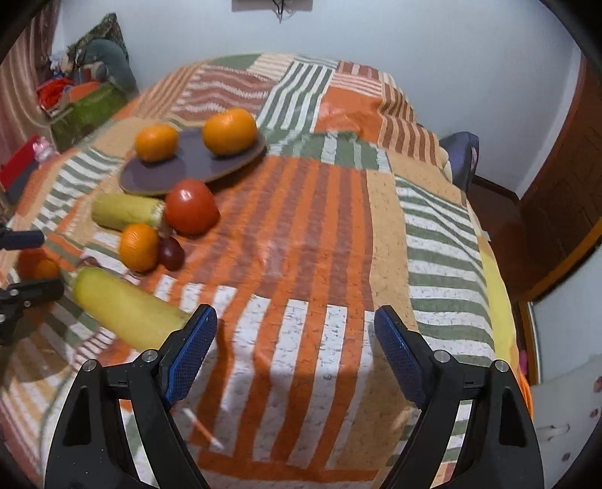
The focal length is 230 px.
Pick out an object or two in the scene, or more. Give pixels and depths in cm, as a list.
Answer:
- squash (125,307): 10.5 cm

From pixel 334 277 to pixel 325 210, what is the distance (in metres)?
0.064

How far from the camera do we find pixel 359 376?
112 mm

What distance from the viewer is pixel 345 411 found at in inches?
4.06

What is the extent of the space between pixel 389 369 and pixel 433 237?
0.137 meters

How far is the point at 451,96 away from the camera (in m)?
0.888

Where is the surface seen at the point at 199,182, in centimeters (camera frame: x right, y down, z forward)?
(-7.9, -5.6, 17.8)

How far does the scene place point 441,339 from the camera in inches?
5.06

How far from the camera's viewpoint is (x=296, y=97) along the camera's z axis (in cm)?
36.1

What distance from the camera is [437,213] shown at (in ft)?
0.722

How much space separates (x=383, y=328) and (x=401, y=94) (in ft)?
1.927

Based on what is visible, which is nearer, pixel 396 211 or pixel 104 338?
pixel 104 338

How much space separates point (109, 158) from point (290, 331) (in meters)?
0.414

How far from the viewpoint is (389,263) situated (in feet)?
0.575

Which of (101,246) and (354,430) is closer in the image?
(354,430)

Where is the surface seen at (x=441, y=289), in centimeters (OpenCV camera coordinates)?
(12.0, 3.3, 16.0)

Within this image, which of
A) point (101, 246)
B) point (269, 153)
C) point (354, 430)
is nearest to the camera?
point (354, 430)

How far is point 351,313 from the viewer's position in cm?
13.8
